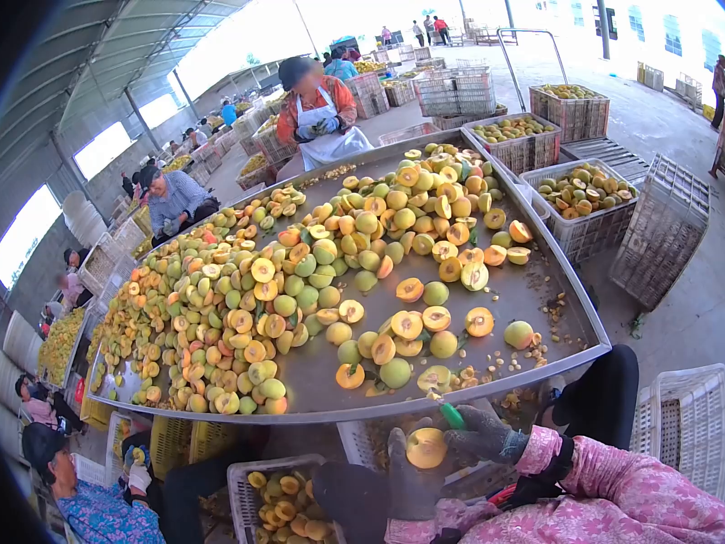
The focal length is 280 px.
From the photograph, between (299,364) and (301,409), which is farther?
(299,364)

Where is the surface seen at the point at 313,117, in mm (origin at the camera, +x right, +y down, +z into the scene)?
(-289, -844, 1349)

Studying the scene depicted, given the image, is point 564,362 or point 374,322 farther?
point 374,322

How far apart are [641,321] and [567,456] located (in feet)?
3.100

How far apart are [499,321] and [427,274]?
0.781 feet

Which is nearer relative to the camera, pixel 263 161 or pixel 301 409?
pixel 301 409

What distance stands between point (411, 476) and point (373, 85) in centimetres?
327.0

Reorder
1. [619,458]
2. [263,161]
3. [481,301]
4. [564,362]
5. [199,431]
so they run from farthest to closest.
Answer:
[263,161] → [199,431] → [481,301] → [564,362] → [619,458]

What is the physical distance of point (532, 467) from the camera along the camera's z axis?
0.796 ft

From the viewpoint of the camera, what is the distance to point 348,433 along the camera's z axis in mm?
614

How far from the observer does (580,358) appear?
1.249ft

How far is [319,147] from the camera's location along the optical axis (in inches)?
58.89

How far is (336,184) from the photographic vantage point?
1223 mm

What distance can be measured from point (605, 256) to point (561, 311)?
0.719 meters

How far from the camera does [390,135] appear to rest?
1.589 metres

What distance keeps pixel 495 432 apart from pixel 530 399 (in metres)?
0.593

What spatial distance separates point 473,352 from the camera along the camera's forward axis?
1.719 feet

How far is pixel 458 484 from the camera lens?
442 mm

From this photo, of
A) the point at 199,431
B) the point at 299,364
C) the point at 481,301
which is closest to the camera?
the point at 481,301

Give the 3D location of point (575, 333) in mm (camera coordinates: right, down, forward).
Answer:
(448, 129, 453)

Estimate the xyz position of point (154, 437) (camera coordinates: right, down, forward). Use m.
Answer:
(-0.924, 0.686, 0.788)

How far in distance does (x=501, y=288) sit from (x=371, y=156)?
2.844 ft

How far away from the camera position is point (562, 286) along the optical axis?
0.527 meters
